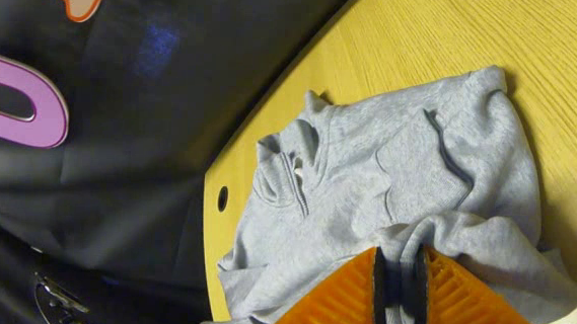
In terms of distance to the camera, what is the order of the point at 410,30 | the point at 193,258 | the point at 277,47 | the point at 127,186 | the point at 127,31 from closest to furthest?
1. the point at 410,30
2. the point at 127,31
3. the point at 277,47
4. the point at 127,186
5. the point at 193,258

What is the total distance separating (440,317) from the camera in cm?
8.5

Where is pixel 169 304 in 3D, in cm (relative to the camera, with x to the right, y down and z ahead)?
(-40.9, 49.8, 88.4)

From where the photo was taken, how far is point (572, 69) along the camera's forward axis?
5.63 inches

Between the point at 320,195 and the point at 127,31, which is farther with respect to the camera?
the point at 127,31

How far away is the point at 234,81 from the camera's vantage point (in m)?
0.496

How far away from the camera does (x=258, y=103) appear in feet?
1.923

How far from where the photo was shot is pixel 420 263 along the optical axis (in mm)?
124

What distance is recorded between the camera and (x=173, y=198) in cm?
71.6

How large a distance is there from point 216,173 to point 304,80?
33.9 cm

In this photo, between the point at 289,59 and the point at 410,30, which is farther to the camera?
the point at 289,59

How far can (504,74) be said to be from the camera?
191mm

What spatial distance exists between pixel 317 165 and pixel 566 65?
24.8cm

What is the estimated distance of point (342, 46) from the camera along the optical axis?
0.405 m

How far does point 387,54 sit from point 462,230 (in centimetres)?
25.8

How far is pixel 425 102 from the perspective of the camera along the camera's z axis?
0.231 meters

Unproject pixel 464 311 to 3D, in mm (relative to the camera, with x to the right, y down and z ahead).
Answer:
(51, 58, 85)

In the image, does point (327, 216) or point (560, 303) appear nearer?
point (560, 303)

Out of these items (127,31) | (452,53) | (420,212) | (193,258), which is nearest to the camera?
(420,212)

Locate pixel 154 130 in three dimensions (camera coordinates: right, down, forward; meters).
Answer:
(-0.241, -0.053, 0.542)

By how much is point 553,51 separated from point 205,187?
71.7 centimetres

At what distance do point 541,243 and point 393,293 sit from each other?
10.5 centimetres

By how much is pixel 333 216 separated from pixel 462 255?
164mm
